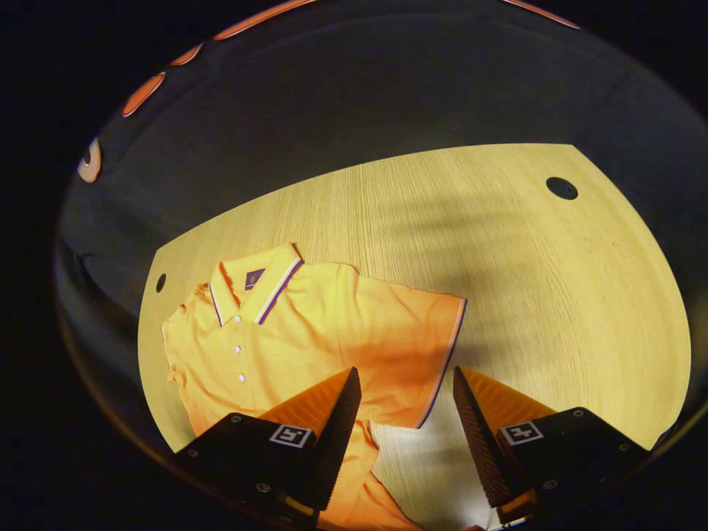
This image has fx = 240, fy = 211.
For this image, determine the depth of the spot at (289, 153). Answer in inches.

I'd say 13 inches.

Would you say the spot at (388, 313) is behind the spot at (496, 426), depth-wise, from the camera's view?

Yep.

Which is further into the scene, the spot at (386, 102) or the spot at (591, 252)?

The spot at (386, 102) sits farther back.

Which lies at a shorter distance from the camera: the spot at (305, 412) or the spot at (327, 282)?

Pretty sure it's the spot at (305, 412).

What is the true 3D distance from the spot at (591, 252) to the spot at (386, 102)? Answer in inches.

roughly 14 inches

